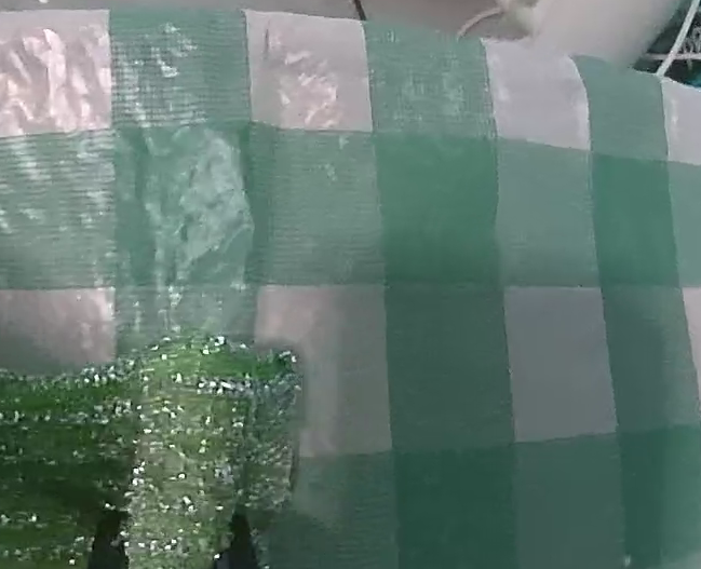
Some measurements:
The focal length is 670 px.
### Can you see whether the point at <574, 405> or the point at <84, 132> is farther from the camera? Return JSON.
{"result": "point at <574, 405>"}

### Depth estimate for the point at <526, 354>, please. Report lengths in cm. Round it. Return JSON.
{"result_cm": 15}

### How far is the point at <214, 418> located from the point at <514, 80> in cm? Round it. Return JSON.
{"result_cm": 11}

### Which is nearer to us in this shot, the point at <514, 80> or the point at <214, 418>? Return JSON.
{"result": "point at <214, 418>"}

